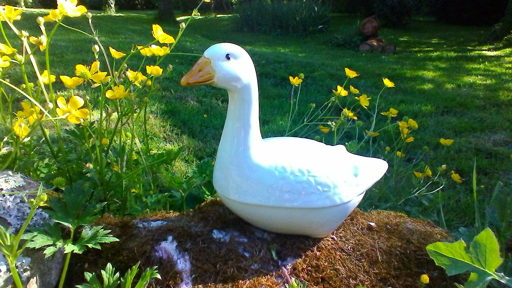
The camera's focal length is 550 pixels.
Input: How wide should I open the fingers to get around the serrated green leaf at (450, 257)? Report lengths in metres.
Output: Close to 0.05 m.
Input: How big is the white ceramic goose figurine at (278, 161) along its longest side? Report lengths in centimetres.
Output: Estimated 23 cm.
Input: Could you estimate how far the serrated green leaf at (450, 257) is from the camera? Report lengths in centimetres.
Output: 53 cm or so.
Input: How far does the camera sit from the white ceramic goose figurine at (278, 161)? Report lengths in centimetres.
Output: Roughly 59 cm.
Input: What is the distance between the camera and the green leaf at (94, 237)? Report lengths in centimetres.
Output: 53 cm, roughly.
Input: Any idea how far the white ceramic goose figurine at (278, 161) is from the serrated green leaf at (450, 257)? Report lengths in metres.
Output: They're about 0.20 m apart.
